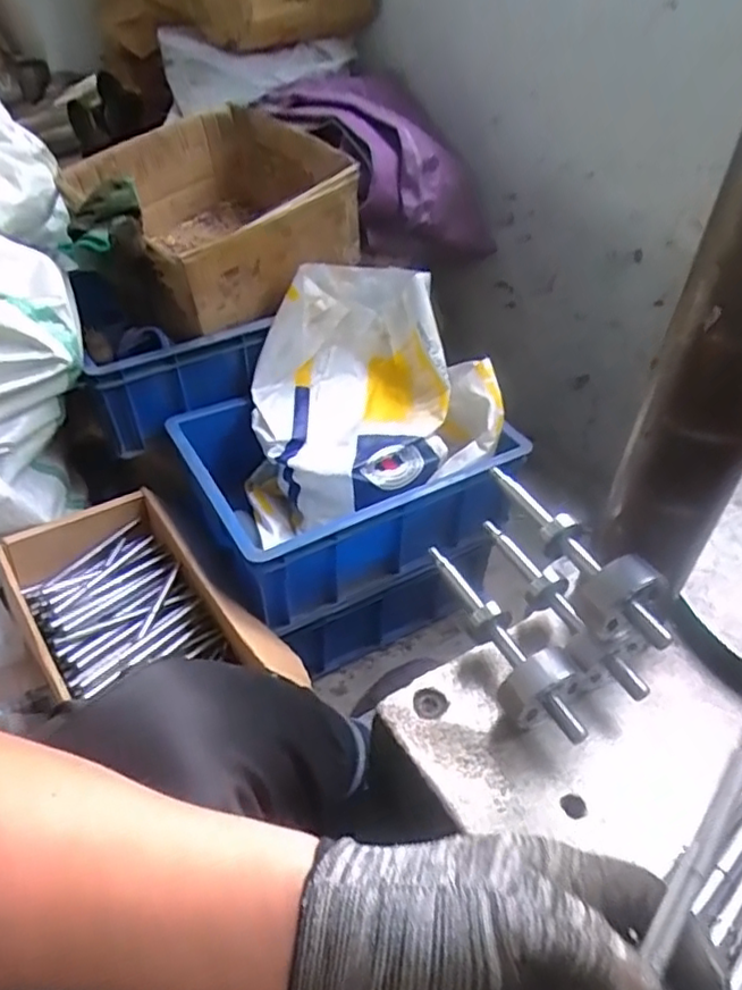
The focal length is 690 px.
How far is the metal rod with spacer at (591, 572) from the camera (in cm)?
43.7
